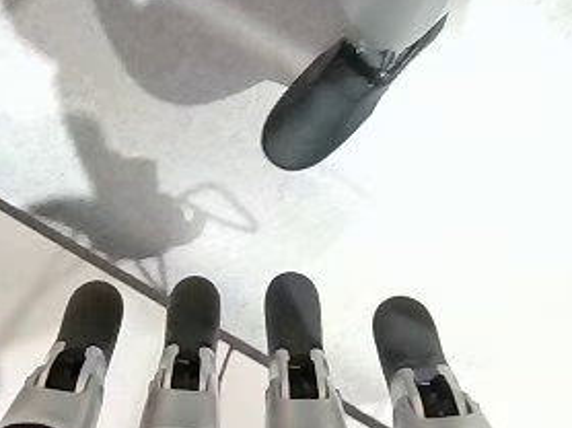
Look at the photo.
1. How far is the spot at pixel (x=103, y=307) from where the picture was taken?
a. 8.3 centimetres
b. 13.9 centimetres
b.
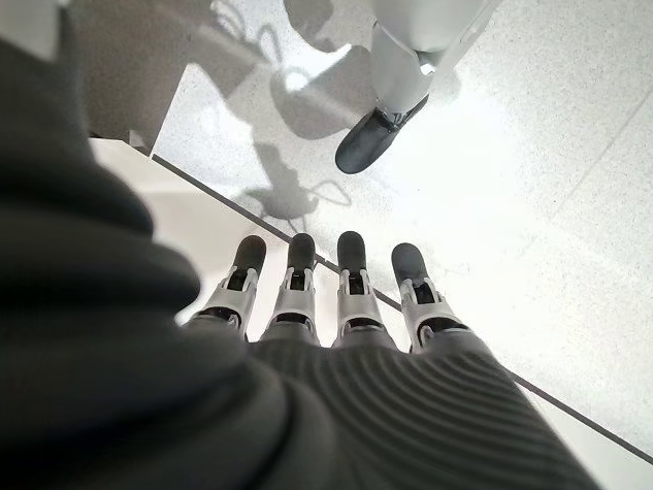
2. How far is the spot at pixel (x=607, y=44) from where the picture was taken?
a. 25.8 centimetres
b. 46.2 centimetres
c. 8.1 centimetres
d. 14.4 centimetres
b.
